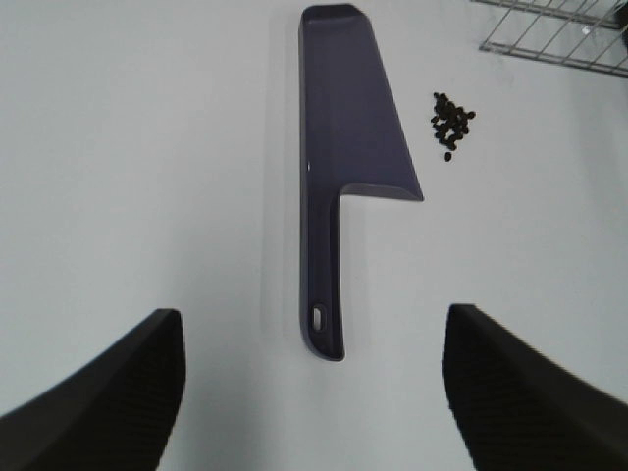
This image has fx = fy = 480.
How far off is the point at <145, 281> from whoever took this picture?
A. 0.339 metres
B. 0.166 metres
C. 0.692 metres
A. 0.339 metres
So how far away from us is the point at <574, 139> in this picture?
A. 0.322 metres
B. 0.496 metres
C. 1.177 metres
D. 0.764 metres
B. 0.496 metres
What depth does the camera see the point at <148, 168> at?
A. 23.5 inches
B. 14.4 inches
B. 14.4 inches
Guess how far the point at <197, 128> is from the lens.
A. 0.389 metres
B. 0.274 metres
A. 0.389 metres
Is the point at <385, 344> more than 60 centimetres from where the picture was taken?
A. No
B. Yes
A. No
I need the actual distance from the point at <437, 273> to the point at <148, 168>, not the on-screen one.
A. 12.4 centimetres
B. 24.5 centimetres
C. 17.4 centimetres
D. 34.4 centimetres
B. 24.5 centimetres
